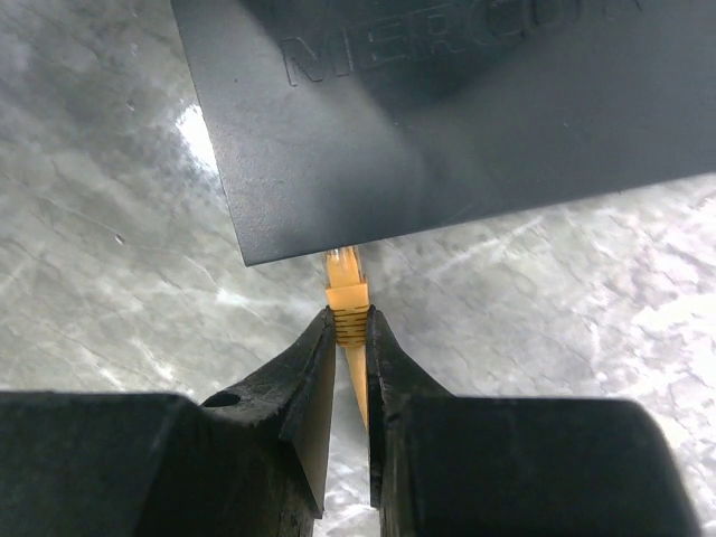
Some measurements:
<question>I need to know which of point [476, 106] and point [671, 214] is farther from the camera.</question>
<answer>point [671, 214]</answer>
<question>I need to know which of point [100, 368] and point [562, 190] is farther from the camera.</question>
<answer>point [100, 368]</answer>
<question>I need to know which of point [285, 71] and point [312, 292] is farther from the camera.</question>
<answer>point [312, 292]</answer>
<question>Please tell me the depth of point [557, 125] as seen from the camera.</question>
<answer>0.113 m</answer>
